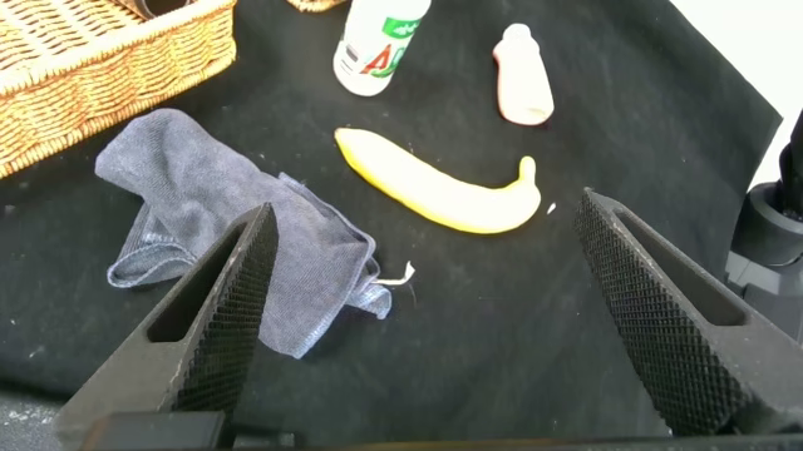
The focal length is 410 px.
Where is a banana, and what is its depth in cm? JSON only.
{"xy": [474, 208], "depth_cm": 31.3}
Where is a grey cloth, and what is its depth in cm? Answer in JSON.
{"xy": [198, 183], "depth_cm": 24.0}
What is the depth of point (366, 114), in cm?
35.4
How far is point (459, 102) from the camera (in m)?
0.398
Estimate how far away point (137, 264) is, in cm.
23.9
